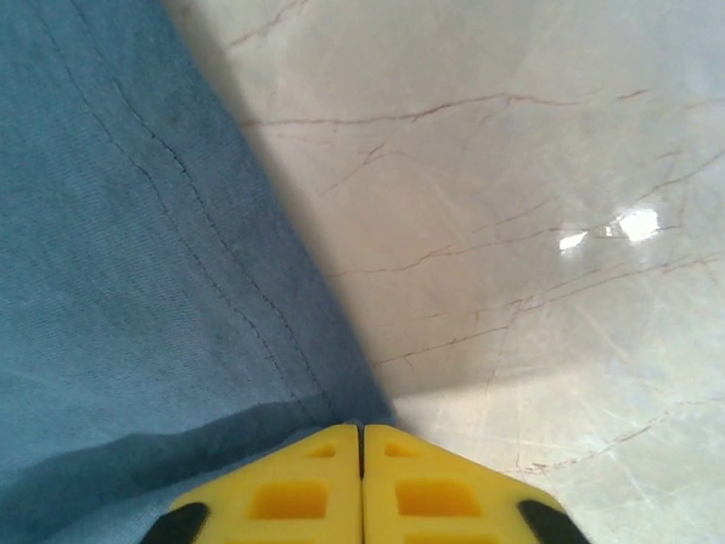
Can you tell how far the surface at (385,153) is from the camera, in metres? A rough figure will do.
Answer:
The surface at (385,153) sits about 0.08 m away.
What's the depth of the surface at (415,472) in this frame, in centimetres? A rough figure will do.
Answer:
Estimated at 7 cm.
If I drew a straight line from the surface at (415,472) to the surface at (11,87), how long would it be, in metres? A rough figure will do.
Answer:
About 0.09 m apart.
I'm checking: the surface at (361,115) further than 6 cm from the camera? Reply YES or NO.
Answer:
YES
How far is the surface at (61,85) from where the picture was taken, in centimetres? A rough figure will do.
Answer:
The surface at (61,85) sits about 7 cm away.
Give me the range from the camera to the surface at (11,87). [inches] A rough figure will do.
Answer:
Estimated at 3 in.
